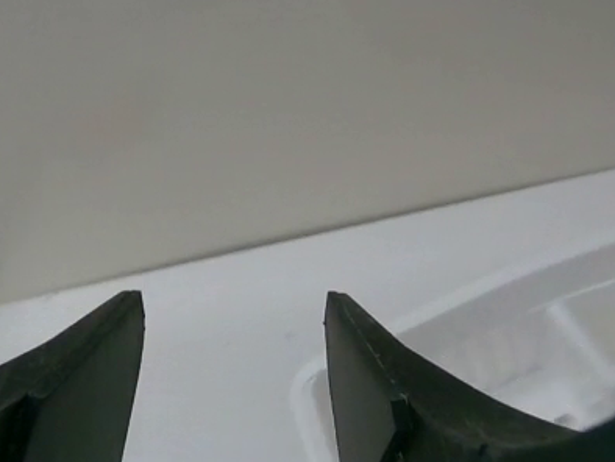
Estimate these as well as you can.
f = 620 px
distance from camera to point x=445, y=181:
27 in
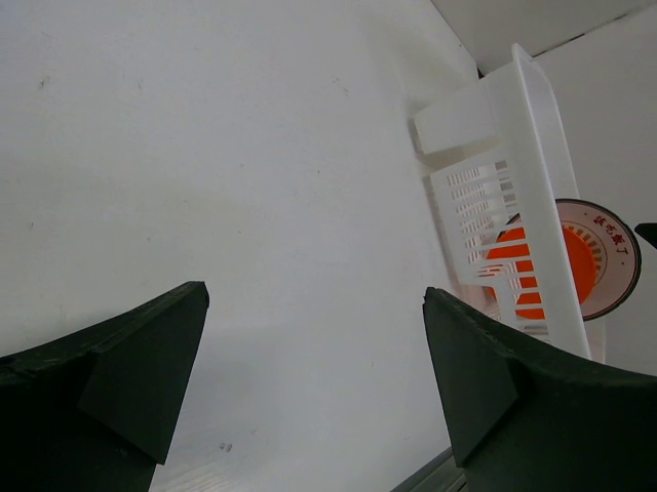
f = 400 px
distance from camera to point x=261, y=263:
11 in
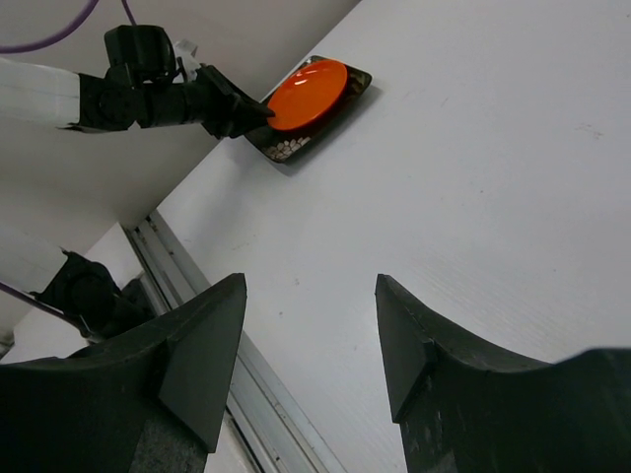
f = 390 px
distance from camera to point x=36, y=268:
16 in
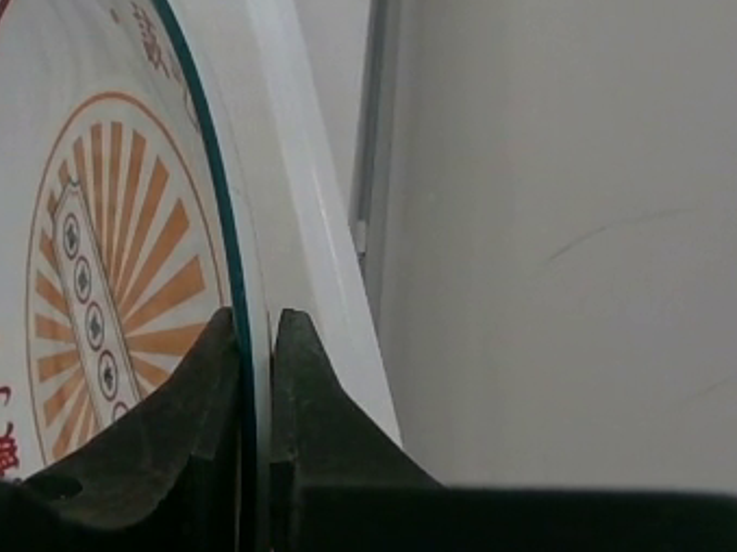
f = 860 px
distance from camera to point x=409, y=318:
18 in
